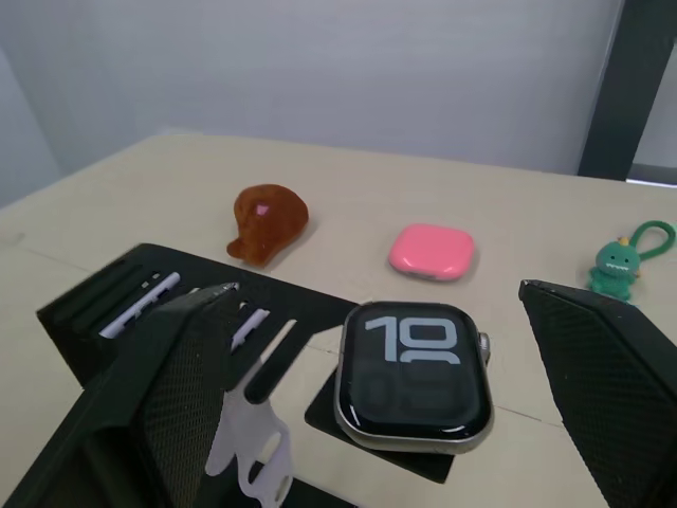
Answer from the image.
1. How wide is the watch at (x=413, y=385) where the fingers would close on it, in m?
Best guess: 0.036 m.
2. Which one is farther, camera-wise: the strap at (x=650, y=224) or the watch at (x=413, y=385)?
The strap is further.
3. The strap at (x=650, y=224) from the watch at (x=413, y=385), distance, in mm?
Roughly 434 mm in a straight line.
